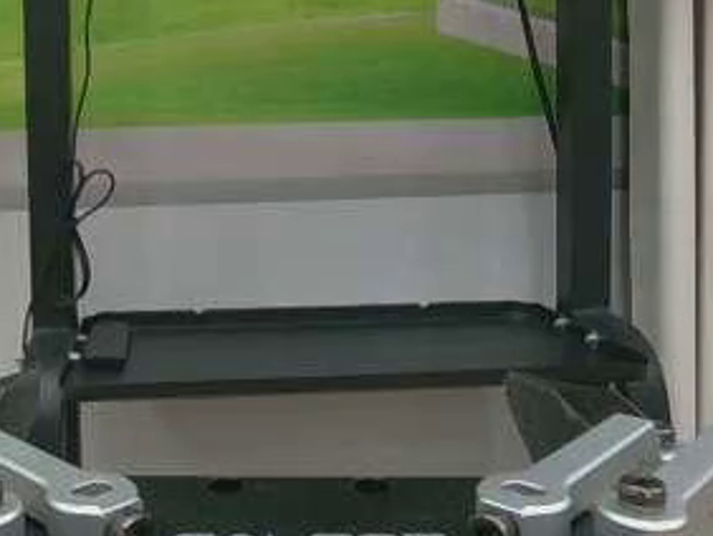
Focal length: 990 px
(1) Pick the farther one: the spot at x=519, y=274 or the black TV stand at x=317, y=350.
Solution: the spot at x=519, y=274
(2) Find the distance between the spot at x=410, y=69 and the camera. No need to be exact.
Solution: about 109 centimeters
(3) What's the 3D distance the black TV stand at x=317, y=350 to the spot at x=175, y=82? No need to be exact.
Solution: about 35 centimeters
(4) Determine whether the spot at x=577, y=355 or the spot at x=266, y=289 is closer to the camera.
Solution: the spot at x=577, y=355
(5) What's the distance to the spot at x=393, y=324 from the camera position? No need to be exact.
Solution: about 100 centimeters
(6) What's the camera depth reading for the spot at x=127, y=125? No need to be exact.
Solution: about 103 centimeters
(7) What is the distance between the spot at x=393, y=324 and the spot at x=410, y=69, measured point to point? No need to be exact.
Solution: about 29 centimeters
